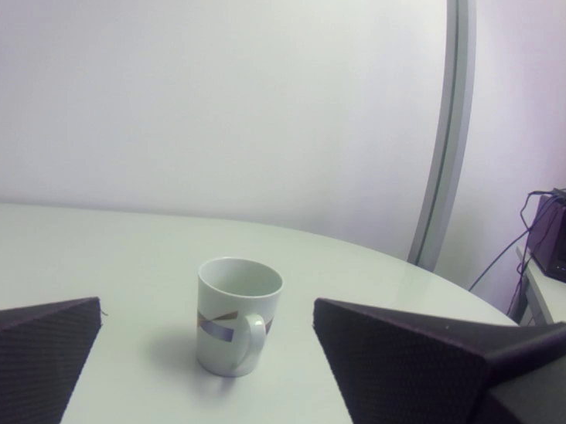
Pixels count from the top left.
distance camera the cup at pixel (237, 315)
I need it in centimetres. About 28.9 cm.
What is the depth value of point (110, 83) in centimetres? About 65.4 cm.
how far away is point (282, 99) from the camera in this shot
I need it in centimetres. About 77.3 cm.
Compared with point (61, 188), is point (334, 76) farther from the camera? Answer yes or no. Yes.
